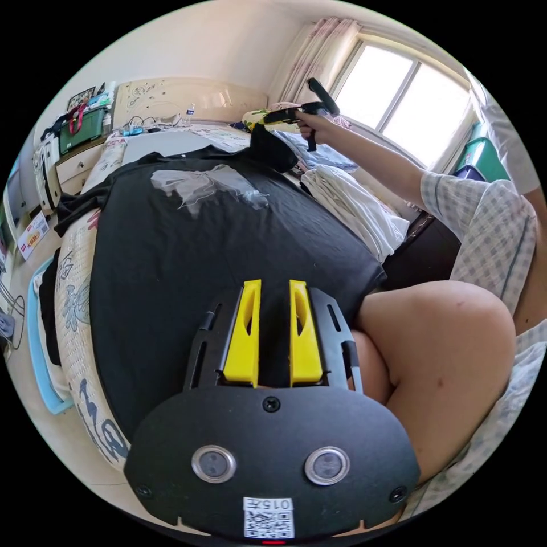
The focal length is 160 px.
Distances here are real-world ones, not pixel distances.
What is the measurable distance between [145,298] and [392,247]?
2.253 feet

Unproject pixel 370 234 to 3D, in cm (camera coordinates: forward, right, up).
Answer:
(47.2, 32.0, 15.2)

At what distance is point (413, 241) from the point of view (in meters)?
0.89

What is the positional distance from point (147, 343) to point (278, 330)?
0.15 metres

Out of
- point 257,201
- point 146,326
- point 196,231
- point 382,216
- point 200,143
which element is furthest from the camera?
point 200,143

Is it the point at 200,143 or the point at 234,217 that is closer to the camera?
the point at 234,217

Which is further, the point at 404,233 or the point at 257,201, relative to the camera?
the point at 404,233

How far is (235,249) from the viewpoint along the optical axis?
0.782 feet

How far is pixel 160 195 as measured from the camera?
10.47 inches

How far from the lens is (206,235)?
23.7cm

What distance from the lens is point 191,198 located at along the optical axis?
0.29m

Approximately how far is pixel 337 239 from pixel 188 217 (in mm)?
328

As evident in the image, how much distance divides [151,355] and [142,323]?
3.7 centimetres

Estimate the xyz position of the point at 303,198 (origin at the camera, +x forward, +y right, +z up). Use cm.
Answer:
(46.0, 8.8, 25.5)

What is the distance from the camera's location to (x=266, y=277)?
0.22 metres

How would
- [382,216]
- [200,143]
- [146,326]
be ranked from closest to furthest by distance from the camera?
[146,326] < [382,216] < [200,143]

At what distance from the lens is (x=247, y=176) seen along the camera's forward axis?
1.402ft

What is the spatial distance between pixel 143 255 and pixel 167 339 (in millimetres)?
128

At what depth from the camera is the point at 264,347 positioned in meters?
0.17

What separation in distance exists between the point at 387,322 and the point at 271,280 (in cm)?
18.2

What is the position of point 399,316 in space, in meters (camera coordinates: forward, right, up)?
(0.179, 0.172, -0.052)

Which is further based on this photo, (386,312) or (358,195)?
(358,195)

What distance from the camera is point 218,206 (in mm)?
292
